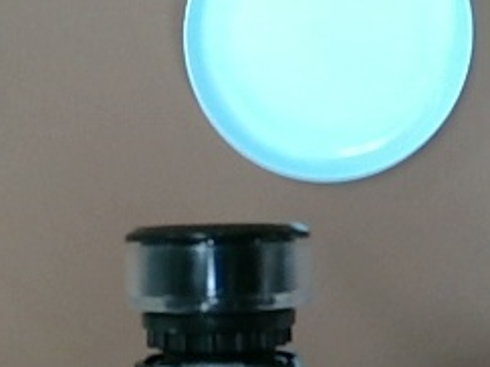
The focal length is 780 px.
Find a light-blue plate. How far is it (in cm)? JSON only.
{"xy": [327, 11], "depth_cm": 51.1}
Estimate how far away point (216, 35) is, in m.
0.519
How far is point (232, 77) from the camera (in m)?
0.527
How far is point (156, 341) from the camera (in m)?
0.143
